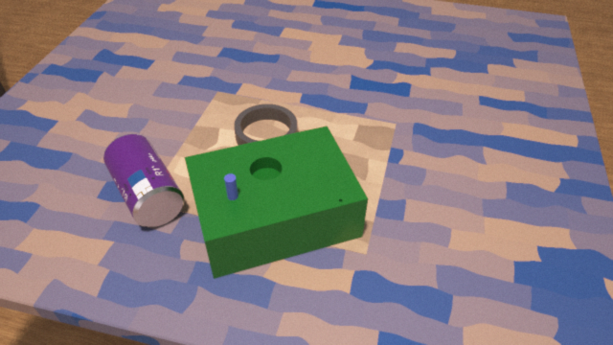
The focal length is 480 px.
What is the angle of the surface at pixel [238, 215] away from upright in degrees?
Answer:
90 degrees
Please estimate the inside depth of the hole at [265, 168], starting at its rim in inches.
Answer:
0.8 inches
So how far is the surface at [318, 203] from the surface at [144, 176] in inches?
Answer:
8.6 inches
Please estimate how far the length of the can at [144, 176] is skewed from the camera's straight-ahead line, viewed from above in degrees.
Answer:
34 degrees
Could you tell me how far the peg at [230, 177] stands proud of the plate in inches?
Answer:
1.2 inches
